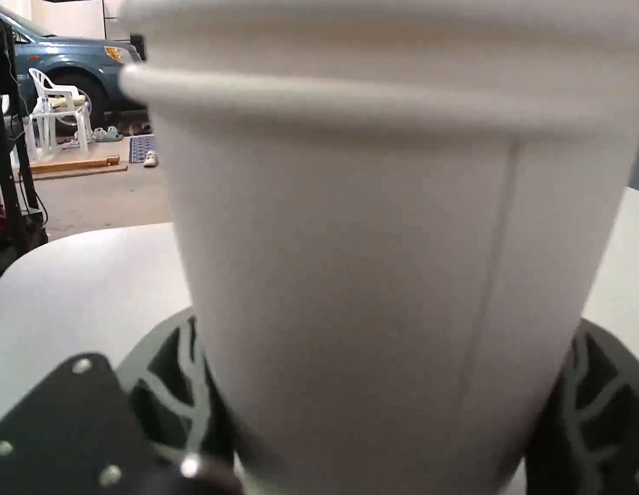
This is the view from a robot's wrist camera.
Of the two, the surface at <292, 328> and the surface at <145, 170>, which is closest to the camera? -> The surface at <292, 328>.
When you look at this photo, can you tell me which of the two, the surface at <143, 376> or the surface at <41, 318>, is positioned farther away from the camera that took it? -> The surface at <41, 318>.
Camera distance of the surface at <272, 126>? (Unit: mm) -> Roughly 45mm.
How far is the surface at <93, 189> from me, looking through this camera? (Unit: mm) -> Roughly 3113mm.
How far away does the surface at <174, 292> sit from the point where this was shot? (Unit: mm) -> Roughly 219mm.
Taking depth into account, what's the distance between the surface at <93, 189> and the surface at <143, 376>? (Unit: mm) -> Roughly 3469mm.
